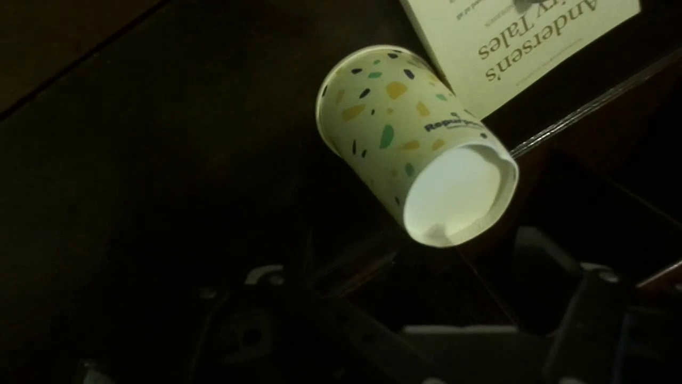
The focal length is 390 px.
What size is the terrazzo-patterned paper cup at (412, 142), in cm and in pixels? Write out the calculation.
True size ≈ 13.3 cm
Edges: (339, 62), (489, 226)
Apparent size = √((489 − 339)² + (226 − 62)²) = 222 px
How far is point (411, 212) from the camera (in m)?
0.185
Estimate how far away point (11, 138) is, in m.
0.216
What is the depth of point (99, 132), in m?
0.228
